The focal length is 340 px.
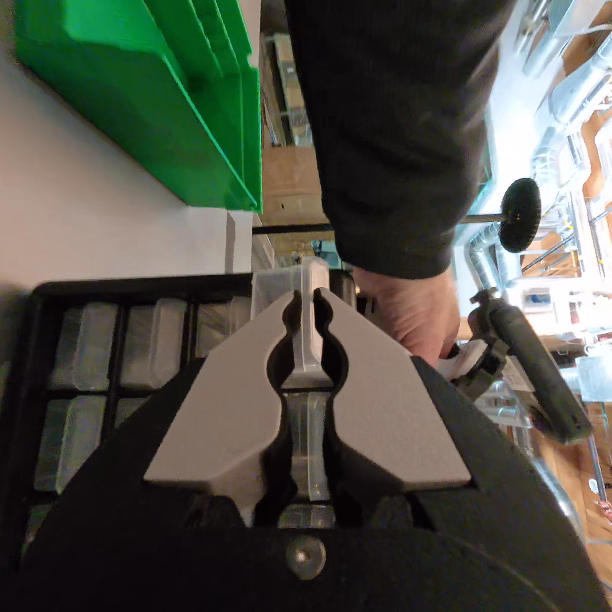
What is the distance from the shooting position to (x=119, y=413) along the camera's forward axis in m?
0.201

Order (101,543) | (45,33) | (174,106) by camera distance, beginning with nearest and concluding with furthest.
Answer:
1. (101,543)
2. (45,33)
3. (174,106)

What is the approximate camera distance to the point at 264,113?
4.230m

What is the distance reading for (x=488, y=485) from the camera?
0.061 metres

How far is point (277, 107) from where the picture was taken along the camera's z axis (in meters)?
5.034

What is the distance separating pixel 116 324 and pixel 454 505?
0.219 metres

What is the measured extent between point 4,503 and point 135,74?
27.2cm

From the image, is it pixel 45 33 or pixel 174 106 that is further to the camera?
pixel 174 106

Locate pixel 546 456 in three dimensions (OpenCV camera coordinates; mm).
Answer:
(2692, 1697, 3631)

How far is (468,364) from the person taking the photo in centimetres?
25.2

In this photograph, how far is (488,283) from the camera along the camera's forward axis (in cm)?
377.0

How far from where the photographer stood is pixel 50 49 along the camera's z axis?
0.217 meters

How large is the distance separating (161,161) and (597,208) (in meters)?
3.687

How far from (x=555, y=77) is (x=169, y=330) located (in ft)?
15.382

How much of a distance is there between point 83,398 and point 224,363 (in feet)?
0.529

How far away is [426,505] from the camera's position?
0.058 meters

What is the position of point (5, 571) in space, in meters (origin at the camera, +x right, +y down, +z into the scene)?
(-0.165, 0.147, 0.178)

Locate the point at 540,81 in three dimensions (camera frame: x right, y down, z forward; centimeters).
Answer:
(232.4, -220.5, 344.1)

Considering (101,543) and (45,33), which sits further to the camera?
(45,33)

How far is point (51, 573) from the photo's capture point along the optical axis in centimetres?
4.9

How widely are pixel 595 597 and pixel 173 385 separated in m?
0.087

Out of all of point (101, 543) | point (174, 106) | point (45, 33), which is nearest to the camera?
point (101, 543)
